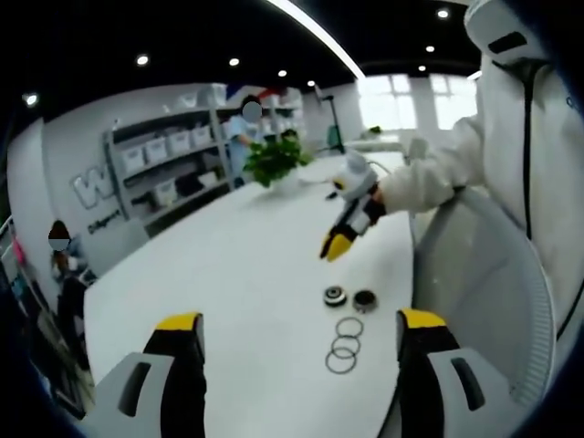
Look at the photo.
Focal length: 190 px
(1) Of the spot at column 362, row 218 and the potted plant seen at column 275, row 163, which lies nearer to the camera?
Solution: The spot at column 362, row 218.
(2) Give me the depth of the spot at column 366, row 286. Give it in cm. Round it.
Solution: 35 cm.
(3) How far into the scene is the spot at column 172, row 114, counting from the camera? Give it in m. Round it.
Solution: 1.70 m.
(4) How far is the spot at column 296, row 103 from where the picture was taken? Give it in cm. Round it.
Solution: 409 cm.
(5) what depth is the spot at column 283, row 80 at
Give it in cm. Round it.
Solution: 403 cm.
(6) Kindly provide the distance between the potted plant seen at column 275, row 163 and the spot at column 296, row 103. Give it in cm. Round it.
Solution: 413 cm.
